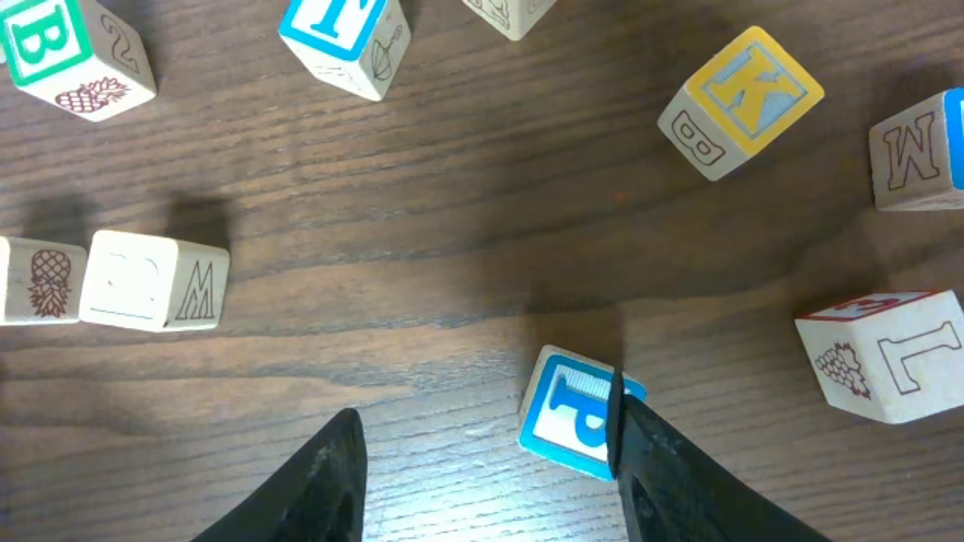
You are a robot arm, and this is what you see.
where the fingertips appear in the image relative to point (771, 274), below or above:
below
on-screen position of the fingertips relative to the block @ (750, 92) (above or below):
below
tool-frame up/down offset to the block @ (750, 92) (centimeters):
5.9 up
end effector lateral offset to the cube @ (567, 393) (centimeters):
2.6 to the right
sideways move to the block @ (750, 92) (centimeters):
8.1 to the right
